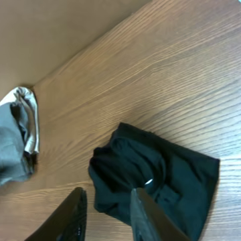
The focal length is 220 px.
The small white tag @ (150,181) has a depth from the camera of 42.7 centimetres.
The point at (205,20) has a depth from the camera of 42.8 centimetres.
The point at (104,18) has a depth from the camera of 55.0 centimetres.
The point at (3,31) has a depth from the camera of 51.0 centimetres.
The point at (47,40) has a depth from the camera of 57.6 centimetres.
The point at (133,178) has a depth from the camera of 45.8 centimetres.
